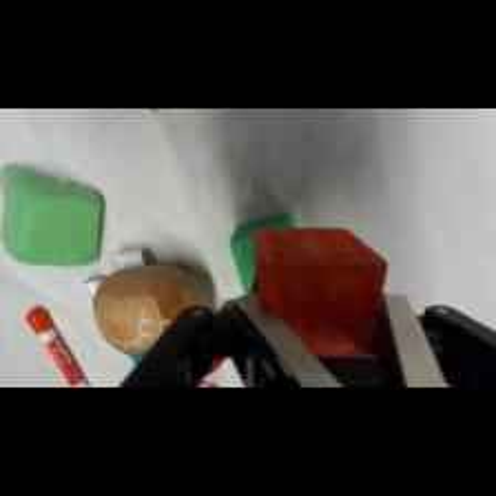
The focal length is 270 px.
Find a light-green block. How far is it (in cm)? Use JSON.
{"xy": [47, 220], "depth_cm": 23.7}
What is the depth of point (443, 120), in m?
0.227
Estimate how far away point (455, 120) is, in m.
0.226
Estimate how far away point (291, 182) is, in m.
0.251
